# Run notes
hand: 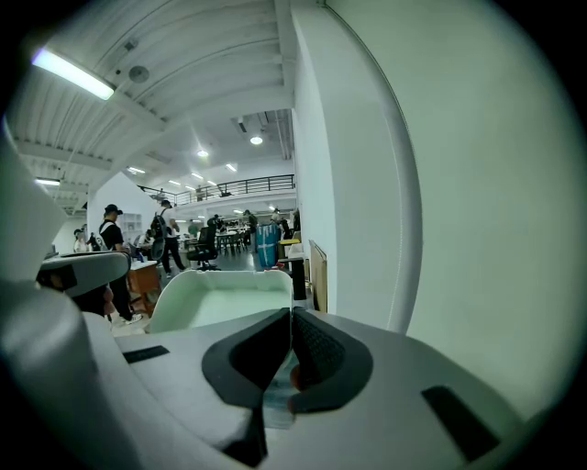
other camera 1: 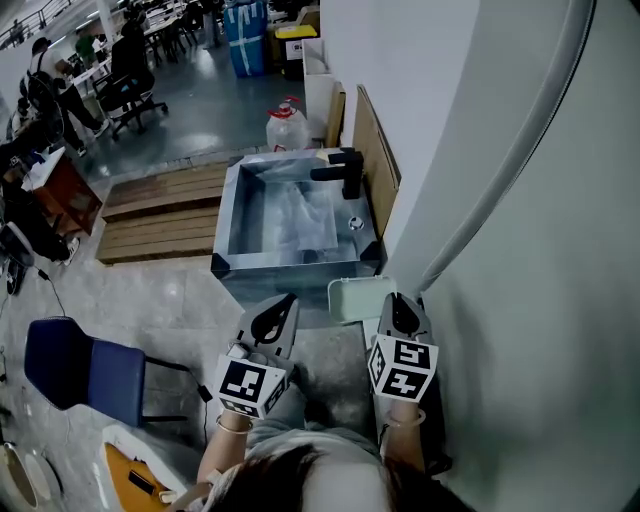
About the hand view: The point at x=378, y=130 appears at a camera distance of twenty-six centimetres.
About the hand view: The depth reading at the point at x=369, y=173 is twenty-seven centimetres.
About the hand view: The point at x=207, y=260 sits two hundred fifty-nine centimetres from the camera.
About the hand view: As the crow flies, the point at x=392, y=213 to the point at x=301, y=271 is thirty-nine centimetres.
